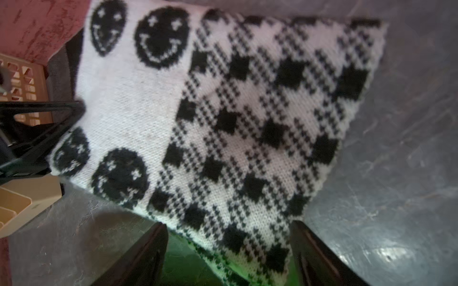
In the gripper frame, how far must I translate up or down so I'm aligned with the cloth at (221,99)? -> 5.4cm up
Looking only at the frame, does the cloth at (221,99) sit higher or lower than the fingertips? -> Higher
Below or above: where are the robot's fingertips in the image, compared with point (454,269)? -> Above
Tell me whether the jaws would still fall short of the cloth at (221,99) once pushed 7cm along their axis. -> Yes
